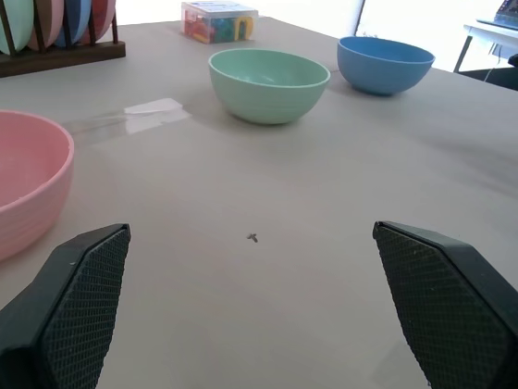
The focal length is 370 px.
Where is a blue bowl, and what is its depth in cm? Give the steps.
Position in the image: (363, 62)
Edge pixels: (338, 60), (425, 74)
Size in the image = sqrt((425 - 338)**2 + (74 - 60)**2) = 88 px
Physical size ~ 11.9 cm
Distance from the camera = focal length * physical size / size in the image = 370 * 11.9 / 88 = 50.0 cm
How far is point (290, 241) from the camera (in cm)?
25.6
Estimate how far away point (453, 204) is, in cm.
31.3
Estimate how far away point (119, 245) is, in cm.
9.5
